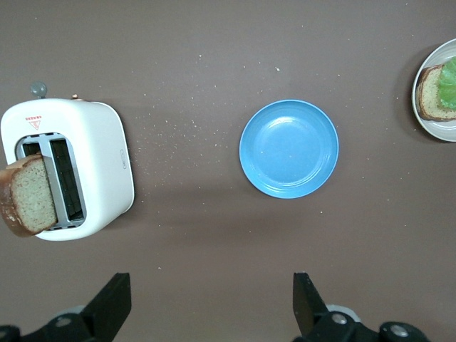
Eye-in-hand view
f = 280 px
Question: Moving the toaster away from the photo's centre by pushing: which side is the pusher on, right or left?
Answer: Right

Question: If the camera wanted to lean toward the toaster, which way would it lean, right or left?
Answer: Left

